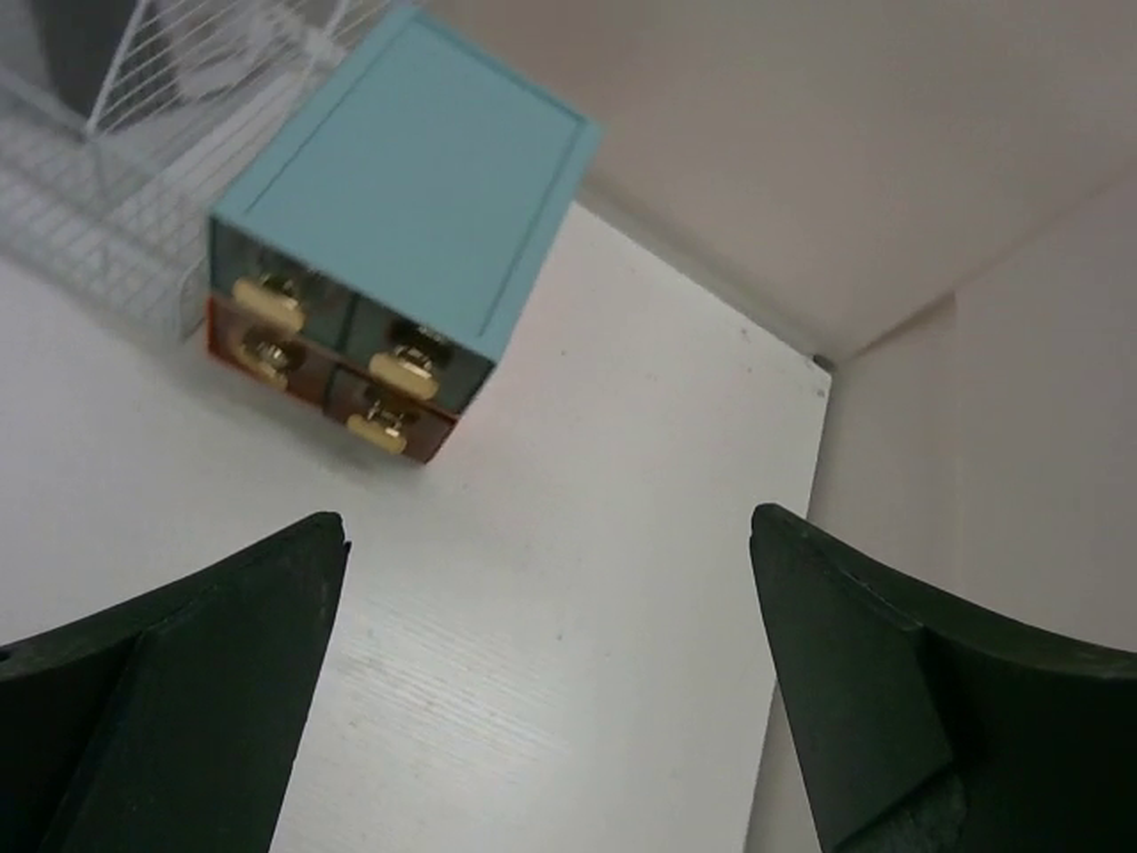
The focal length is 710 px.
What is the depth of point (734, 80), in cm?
56.0
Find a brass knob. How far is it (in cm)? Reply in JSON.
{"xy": [274, 297], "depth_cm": 36.8}
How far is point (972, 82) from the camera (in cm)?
50.0
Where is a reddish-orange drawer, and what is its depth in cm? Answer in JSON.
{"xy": [381, 416], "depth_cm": 44.4}
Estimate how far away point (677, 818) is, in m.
0.47
